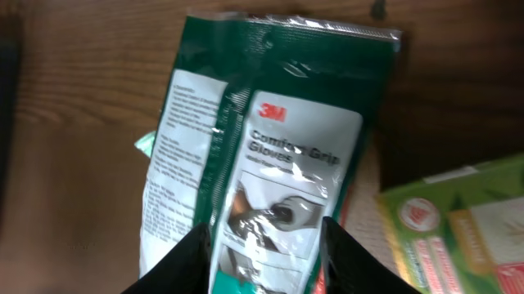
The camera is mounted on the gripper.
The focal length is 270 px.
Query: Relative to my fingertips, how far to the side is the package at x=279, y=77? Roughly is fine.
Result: 1 centimeter right
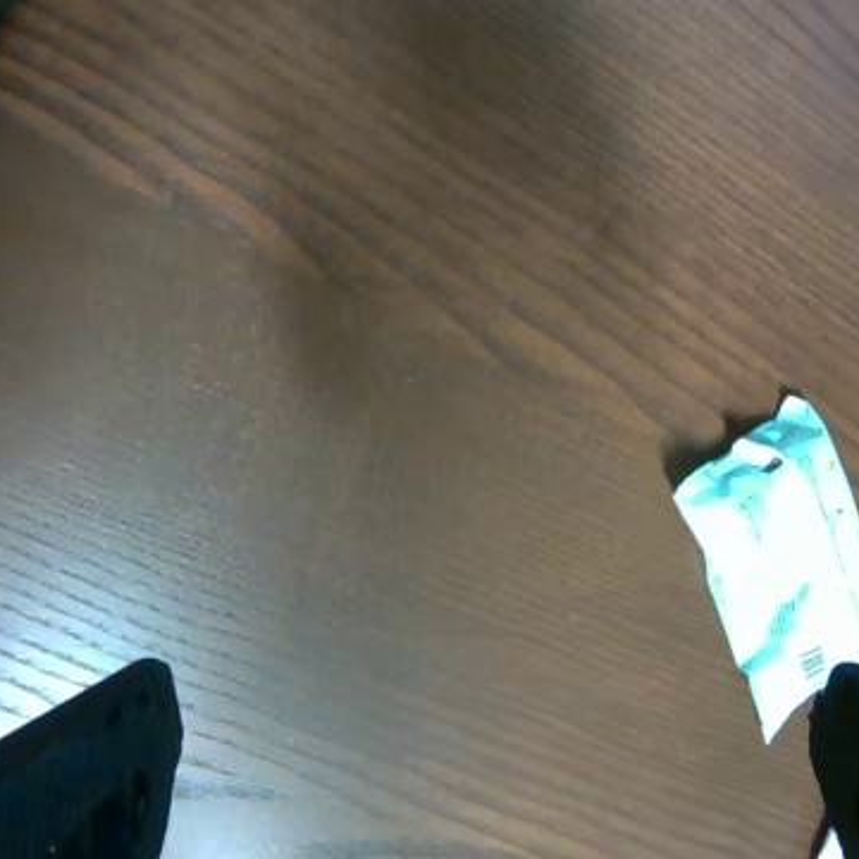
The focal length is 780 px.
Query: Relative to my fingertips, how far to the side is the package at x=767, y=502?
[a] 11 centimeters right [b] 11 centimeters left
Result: a
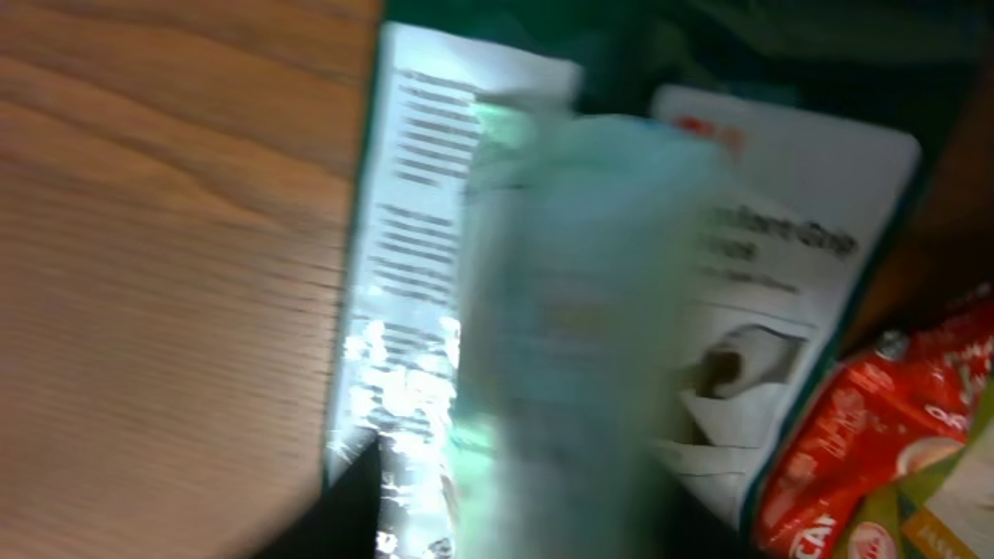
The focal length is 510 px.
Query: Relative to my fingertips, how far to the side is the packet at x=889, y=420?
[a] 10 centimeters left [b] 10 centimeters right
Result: b
